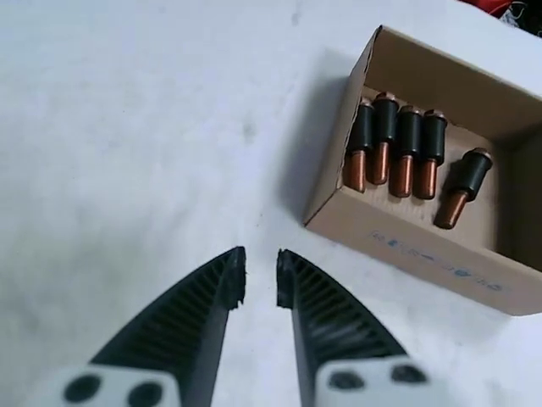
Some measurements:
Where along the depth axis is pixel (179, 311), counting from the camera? 10.2 cm.
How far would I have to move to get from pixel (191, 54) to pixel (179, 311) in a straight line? 23.1 cm.
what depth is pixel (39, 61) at 25.5 cm.
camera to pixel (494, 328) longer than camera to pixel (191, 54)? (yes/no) No.
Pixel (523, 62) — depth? 35.7 cm.
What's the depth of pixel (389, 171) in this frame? 27.4 cm.
